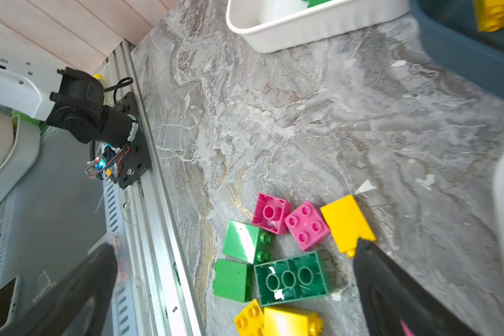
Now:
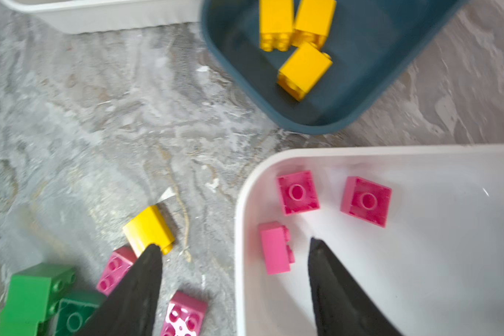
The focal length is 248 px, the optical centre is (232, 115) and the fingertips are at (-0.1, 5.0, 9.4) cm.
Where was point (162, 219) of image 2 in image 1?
[363, 213]
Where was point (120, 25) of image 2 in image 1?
[310, 38]
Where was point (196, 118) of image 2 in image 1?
[396, 111]
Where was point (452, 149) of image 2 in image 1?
out of view
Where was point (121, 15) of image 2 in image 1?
[316, 24]
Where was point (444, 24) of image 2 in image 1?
out of view
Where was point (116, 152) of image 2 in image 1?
[307, 144]
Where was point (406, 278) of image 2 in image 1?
out of view
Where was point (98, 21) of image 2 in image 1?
[294, 35]
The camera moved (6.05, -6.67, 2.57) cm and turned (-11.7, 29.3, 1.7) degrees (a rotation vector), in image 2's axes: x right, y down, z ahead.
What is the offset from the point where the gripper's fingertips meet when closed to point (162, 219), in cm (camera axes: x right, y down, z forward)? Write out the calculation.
In image 1: (363, 213)
Lens distortion: small
With the camera's turn undone = (363, 213) rotated by (11.7, -29.3, -1.7) degrees = (224, 148)
Disparity in y = 148 - 219 = -71 px
Pixels from centre = 148 - 115 = 33 px
Depth = (focal length * move down - pixels from centre * move ahead) / disparity = (248 * (-6.67) - 33 * 2.57) / (-71) = (-1654.16 - 84.81) / (-71) = -1738.97 / (-71) = 24.5 cm
Right of the camera ~ -6.9 cm
Down from the camera ~ 9.6 cm
From the fingertips = (right, down, depth) - fingertips = (-6.9, 9.6, 24.5) - (-0.1, 5.0, 9.4) = (-6.8, 4.6, 15.1) cm
If I closed now, would that point be between the fingertips? no
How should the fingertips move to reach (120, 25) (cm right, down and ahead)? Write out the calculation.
In image 1: (310, 38)
Lens distortion: small
With the camera's turn undone = (310, 38) rotated by (11.7, -29.3, -1.7) degrees = (177, -21)
Disparity in x = 177 - 120 = 57 px
Pixels from centre = 177 - 232 = -55 px
Depth = (focal length * move right - pixels from centre * move ahead) / disparity = (248 * 6.05 - (-55) * 2.57) / 57 = (1500.4 - (-141.35)) / 57 = 1641.75 / 57 = 28.8 cm
Right of the camera ~ -13.0 cm
Down from the camera ~ -9.8 cm
From the fingertips = (right, down, depth) - fingertips = (-13.0, -9.8, 28.8) - (-0.1, 5.0, 9.4) = (-12.9, -14.8, 19.4) cm
If I closed now, would that point be between the fingertips? no
